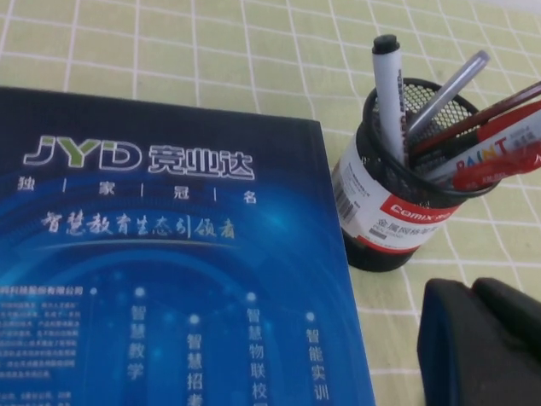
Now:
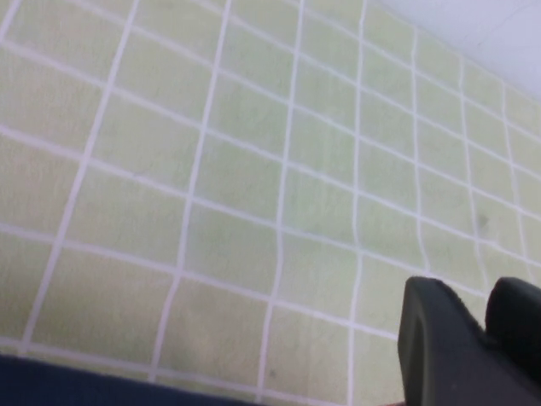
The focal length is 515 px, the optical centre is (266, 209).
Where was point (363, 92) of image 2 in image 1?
[339, 17]
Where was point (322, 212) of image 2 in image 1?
[331, 84]
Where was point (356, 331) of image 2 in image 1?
hidden
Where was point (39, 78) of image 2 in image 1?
[162, 47]
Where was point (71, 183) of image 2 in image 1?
[195, 90]
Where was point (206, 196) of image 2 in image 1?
[263, 86]
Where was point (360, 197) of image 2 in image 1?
[353, 73]
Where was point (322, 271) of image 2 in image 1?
[340, 112]
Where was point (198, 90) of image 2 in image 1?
[241, 36]
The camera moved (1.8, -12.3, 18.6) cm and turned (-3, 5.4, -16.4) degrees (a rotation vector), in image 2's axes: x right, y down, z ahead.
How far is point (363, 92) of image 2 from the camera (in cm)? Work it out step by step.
Same point in image 1: (339, 17)
Lens distortion: small
With the camera's turn undone = (339, 17) rotated by (3, -5.4, 16.4) degrees = (347, 11)
Parallax in y = 11 - 92 = -81 px
Pixels from centre = 11 - 209 = -198 px
Depth = (focal length * move down - pixels from centre * move ahead) / parallax = (515 * (-12.3) - (-198) * 18.6) / (-81) = (-6334.5 - (-3682.8)) / (-81) = -2651.7 / (-81) = 32.7 cm
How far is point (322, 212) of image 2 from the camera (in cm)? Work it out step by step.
Same point in image 1: (331, 84)
Lens distortion: small
With the camera's turn undone = (331, 84) rotated by (3, -5.4, 16.4) degrees = (320, 74)
Parallax in y = 74 - 212 = -138 px
Pixels from centre = 74 - 209 = -135 px
Depth = (focal length * move down - pixels from centre * move ahead) / parallax = (515 * (-12.3) - (-135) * 18.6) / (-138) = (-6334.5 - (-2511)) / (-138) = -3823.5 / (-138) = 27.7 cm
